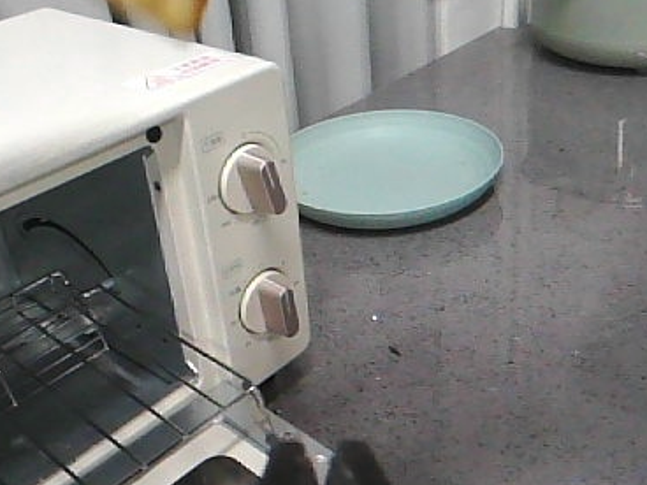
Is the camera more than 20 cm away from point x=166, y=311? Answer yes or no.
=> Yes.
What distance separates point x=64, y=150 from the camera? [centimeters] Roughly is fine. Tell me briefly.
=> The distance between the lens and point x=64, y=150 is 34 cm.
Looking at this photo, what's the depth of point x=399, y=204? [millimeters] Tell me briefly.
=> Point x=399, y=204 has a depth from the camera of 675 mm.
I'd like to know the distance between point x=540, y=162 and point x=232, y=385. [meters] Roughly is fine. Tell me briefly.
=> The distance from point x=540, y=162 to point x=232, y=385 is 0.37 m.
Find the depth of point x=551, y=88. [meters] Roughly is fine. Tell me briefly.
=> Point x=551, y=88 lies at roughly 0.83 m from the camera.
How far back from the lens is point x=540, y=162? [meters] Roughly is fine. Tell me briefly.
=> Measured from the camera, point x=540, y=162 is 0.71 m away.
